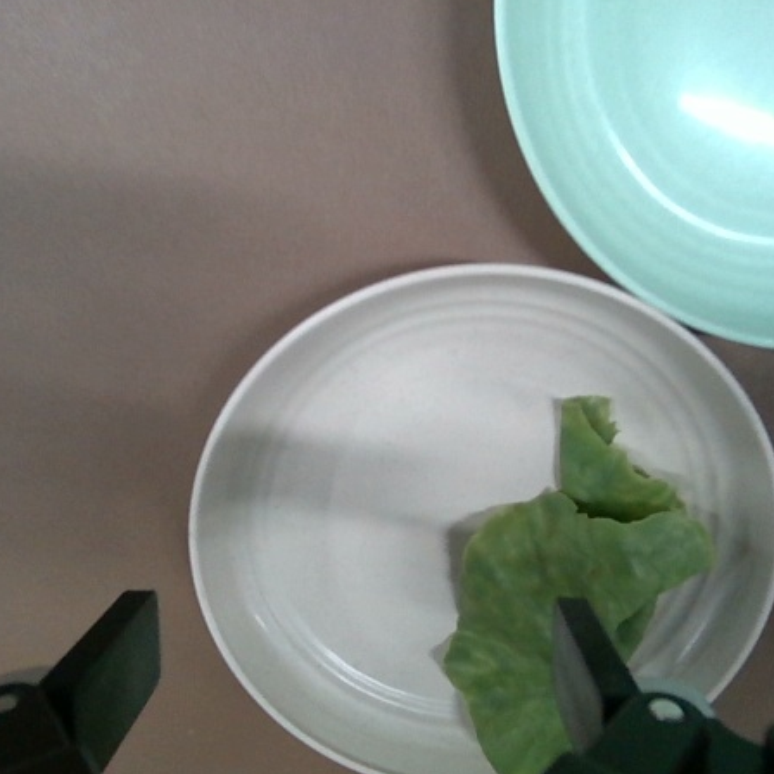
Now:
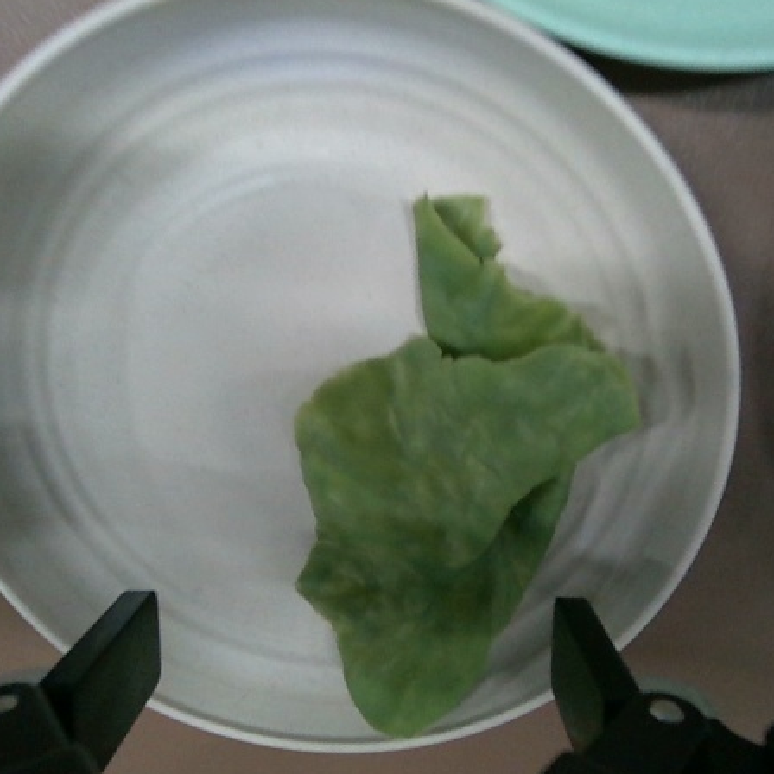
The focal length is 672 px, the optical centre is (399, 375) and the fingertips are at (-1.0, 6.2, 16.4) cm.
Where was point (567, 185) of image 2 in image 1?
[670, 398]
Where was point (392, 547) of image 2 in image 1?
[526, 641]
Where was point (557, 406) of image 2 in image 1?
[661, 554]
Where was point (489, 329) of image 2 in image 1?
[608, 491]
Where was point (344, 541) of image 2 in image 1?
[482, 633]
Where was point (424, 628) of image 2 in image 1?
[548, 704]
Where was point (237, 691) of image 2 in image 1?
[386, 744]
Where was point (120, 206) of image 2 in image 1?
[345, 386]
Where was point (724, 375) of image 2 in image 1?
out of view
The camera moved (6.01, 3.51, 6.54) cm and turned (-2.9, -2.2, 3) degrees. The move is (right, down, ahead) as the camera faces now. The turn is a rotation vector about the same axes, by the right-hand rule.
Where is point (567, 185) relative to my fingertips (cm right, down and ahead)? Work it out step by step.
Match in image 1: (670, 398)
Lens distortion: small
Without the rotation = (670, 398) rotated by (2.9, 2.2, -3) degrees = (700, 349)
Parallax in y = 349 − 185 = 164 px
Pixels from centre = 349 − 375 = -26 px
Depth = (focal length × move down − pixels from centre × move ahead) / parallax = (672 × 3.51 − (-26) × 6.54) / 164 = (2358.72 − (-170.04)) / 164 = 2528.76 / 164 = 15.4 cm
Right of the camera = (x − centre x) × depth / focal length = (567 − 399) × 15.4 / 672 = 3.9 cm
Down from the camera = (y − centre y) × depth / focal length = (185 − 375) × 15.4 / 672 = -4.4 cm
Offset = (right, down, depth) − fingertips = (3.9, -4.4, 15.4) − (-1.0, 6.2, 16.4) = (4.9, -10.6, -1.0) cm
Between the fingers? no
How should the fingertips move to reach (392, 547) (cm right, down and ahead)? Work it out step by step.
Match in image 1: (526, 641)
Lens distortion: small
Without the rotation = (526, 641) rotated by (2.9, 2.2, -3) degrees = (563, 597)
Parallax in x = 563 − 392 = 171 px
Pixels from centre = 563 − 399 = 164 px
Depth = (focal length × move right − pixels from centre × move ahead) / parallax = (672 × 6.01 − 164 × 6.54) / 171 = (4038.72 − 1072.56) / 171 = 2966.16 / 171 = 17.3 cm
Right of the camera = (x − centre x) × depth / focal length = (392 − 399) × 17.3 / 672 = -0.2 cm
Down from the camera = (y − centre y) × depth / focal length = (547 − 375) × 17.3 / 672 = 4.4 cm
Offset = (right, down, depth) − fingertips = (-0.2, 4.4, 17.3) − (-1.0, 6.2, 16.4) = (0.8, -1.8, 0.9) cm
Between the fingers? maybe
